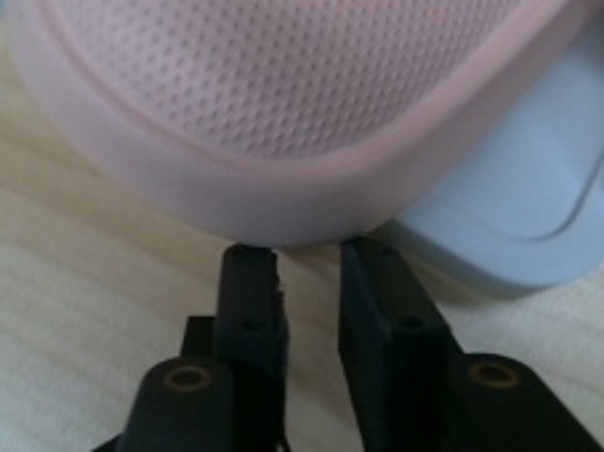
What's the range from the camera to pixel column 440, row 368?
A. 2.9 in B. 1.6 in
A. 2.9 in
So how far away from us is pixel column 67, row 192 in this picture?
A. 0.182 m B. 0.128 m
B. 0.128 m
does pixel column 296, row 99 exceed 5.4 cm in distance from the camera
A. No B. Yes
B. Yes
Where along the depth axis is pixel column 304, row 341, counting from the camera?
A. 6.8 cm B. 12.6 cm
B. 12.6 cm
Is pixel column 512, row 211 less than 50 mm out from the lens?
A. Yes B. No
B. No
